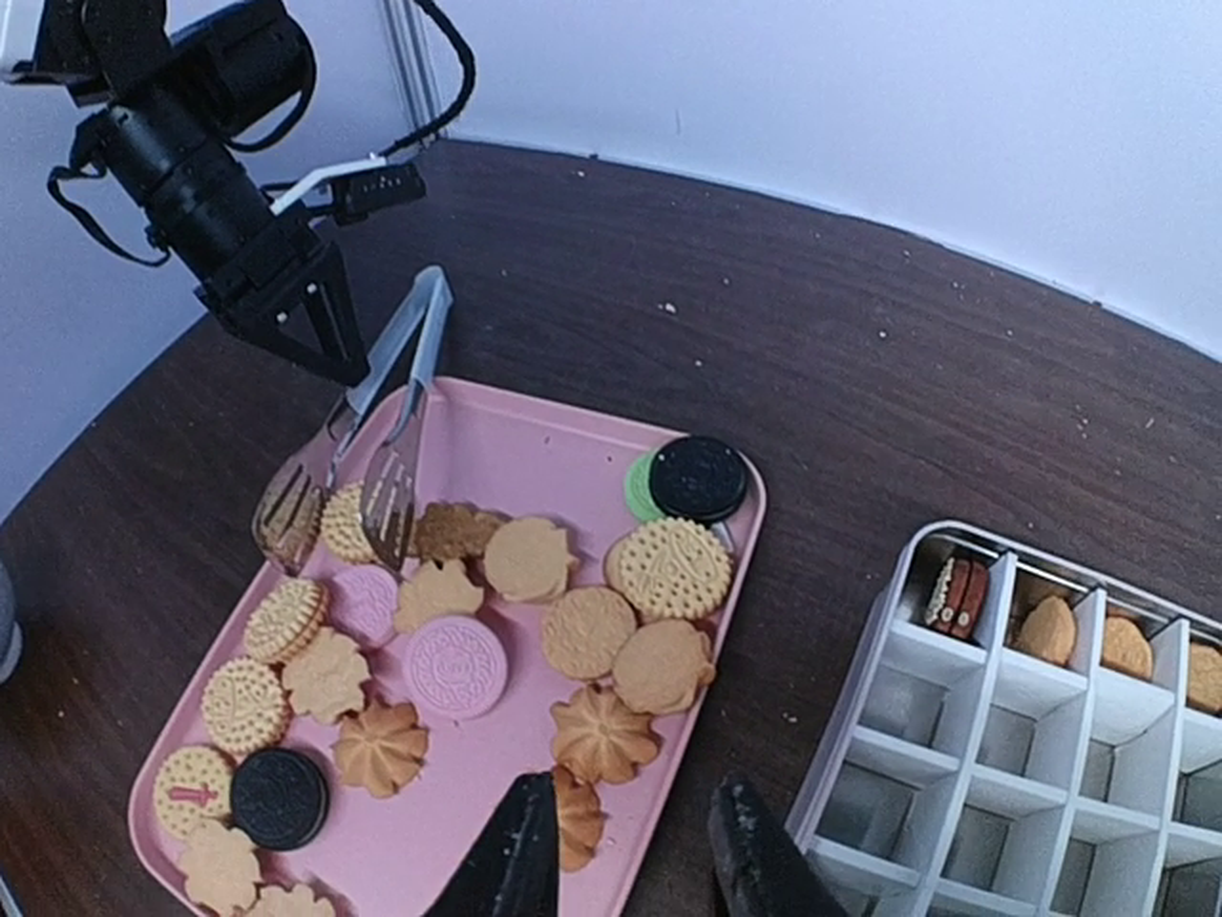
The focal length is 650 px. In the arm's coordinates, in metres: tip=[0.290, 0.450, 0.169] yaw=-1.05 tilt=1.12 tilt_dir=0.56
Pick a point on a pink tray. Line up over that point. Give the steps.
Pink tray: at (510, 453)
Going straight down, the gripper lands at: (666, 865)
Offset right in the picture ≈ -0.074 m
Offset up in the picture ≈ 0.201 m
Picture right, in the arm's axes = (cos(yaw), sin(yaw)) = (cos(-1.05), sin(-1.05)) = (0.498, -0.867)
Picture up, in the arm's axes = (-sin(yaw), cos(yaw)) = (0.867, 0.498)
Move = offset right × picture right + offset up × picture up = -0.074 × (0.498, -0.867) + 0.201 × (0.867, 0.498) = (0.137, 0.164) m
Target = tip + move = (0.290, 0.450) + (0.137, 0.164) = (0.427, 0.614) m
Distance to move = √(0.137² + 0.164²) = 0.214 m
Lined up before moving (within 0.02 m)? 0.214 ≥ 0.02, so no
